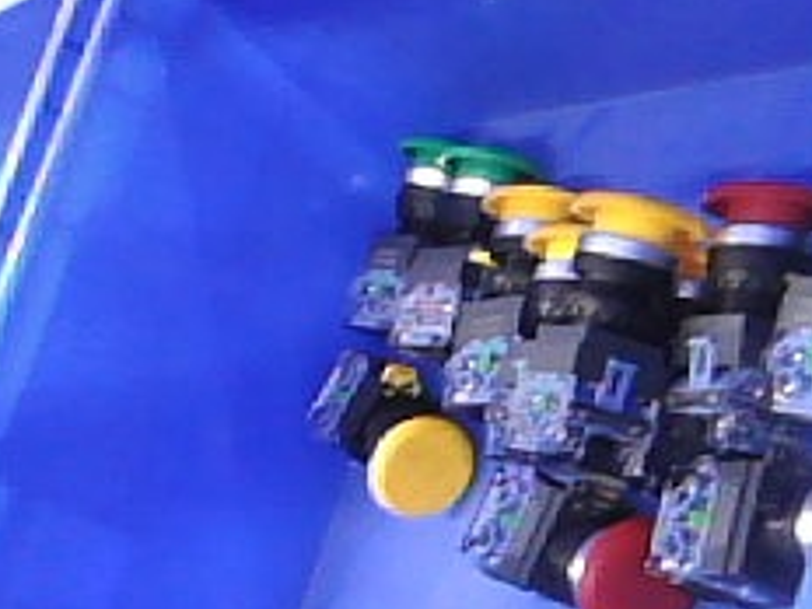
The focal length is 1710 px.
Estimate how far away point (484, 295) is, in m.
0.569
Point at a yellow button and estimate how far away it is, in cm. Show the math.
Pixel: (428, 460)
Endpoints: (369, 467), (474, 467)
Apparent span = 474 − 369 = 105 px
Physical span ≈ 3.5 cm
Distance from the camera = focal length × physical span / apparent span = 1710 × 3.5 / 105 = 57.0 cm
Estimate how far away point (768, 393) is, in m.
0.445
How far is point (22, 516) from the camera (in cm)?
60.3
